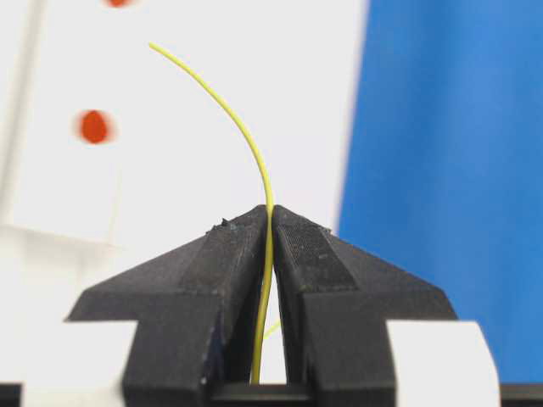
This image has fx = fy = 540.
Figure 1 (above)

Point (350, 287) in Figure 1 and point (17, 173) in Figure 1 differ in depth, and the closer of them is point (350, 287) in Figure 1.
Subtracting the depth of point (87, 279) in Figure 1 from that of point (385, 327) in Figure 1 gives -16.8 centimetres.
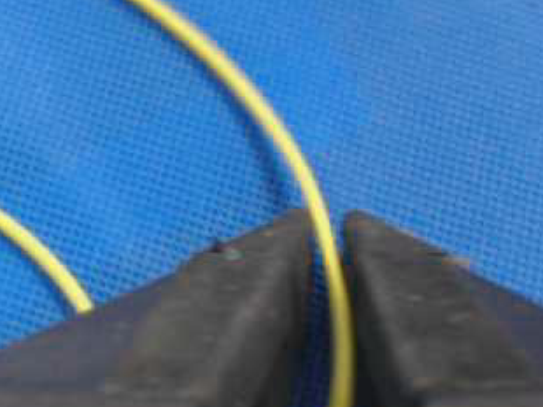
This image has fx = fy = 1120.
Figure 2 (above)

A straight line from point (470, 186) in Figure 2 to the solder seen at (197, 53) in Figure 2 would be 4.2 centimetres long.
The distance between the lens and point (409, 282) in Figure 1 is 8.3 centimetres.
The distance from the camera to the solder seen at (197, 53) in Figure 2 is 15.6 centimetres.
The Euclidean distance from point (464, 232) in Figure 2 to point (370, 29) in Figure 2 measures 3.2 centimetres.
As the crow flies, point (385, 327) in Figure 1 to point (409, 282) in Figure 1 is 1.5 centimetres.
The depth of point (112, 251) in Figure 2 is 14.6 centimetres.
